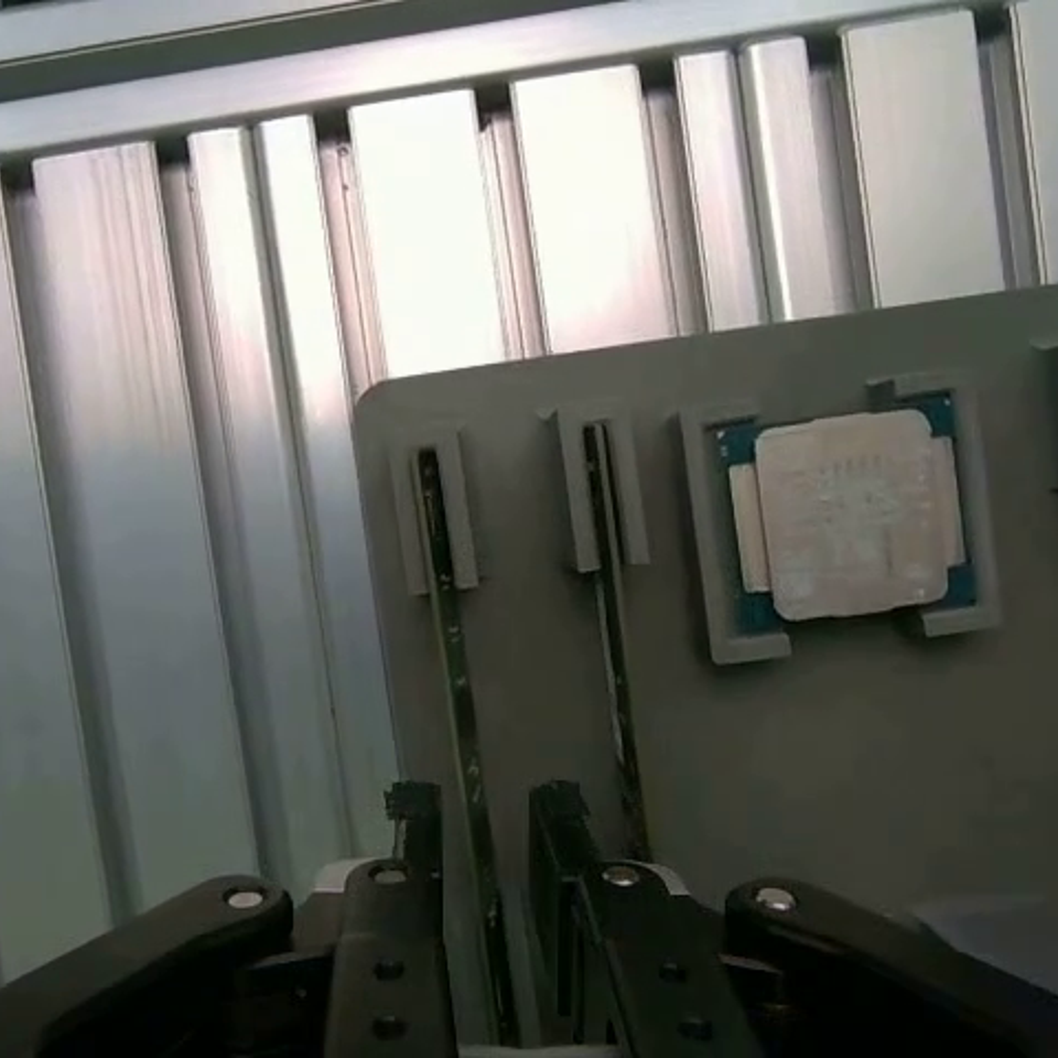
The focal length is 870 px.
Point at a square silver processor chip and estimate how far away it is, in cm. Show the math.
Position in the image: (854, 501)
Edge pixels: (845, 418), (864, 613)
Apparent size = sqrt((864 - 845)^2 + (613 - 418)^2) = 196 px
Real size ≈ 4.3 cm
Depth = focal length * real size / apparent size = 870 * 4.3 / 196 = 19.1 cm
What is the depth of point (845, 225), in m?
0.208
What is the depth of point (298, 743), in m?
0.217
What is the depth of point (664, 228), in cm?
21.0
